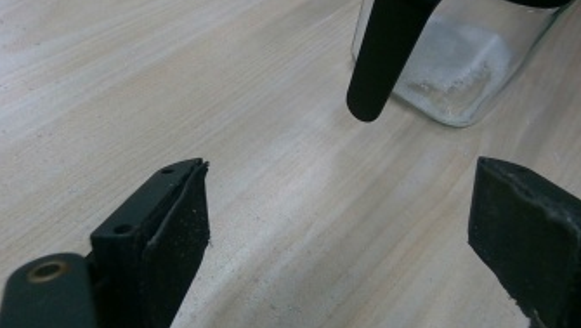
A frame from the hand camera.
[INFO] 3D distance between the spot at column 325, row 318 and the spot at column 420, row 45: 4.2 inches
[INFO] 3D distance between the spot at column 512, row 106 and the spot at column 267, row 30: 5.2 inches
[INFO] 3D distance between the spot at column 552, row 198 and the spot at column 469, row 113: 4.0 inches
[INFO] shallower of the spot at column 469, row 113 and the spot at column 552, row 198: The spot at column 552, row 198
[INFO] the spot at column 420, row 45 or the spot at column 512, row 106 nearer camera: The spot at column 420, row 45
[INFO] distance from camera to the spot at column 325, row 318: 5.0 inches
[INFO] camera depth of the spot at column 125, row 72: 7.0 inches
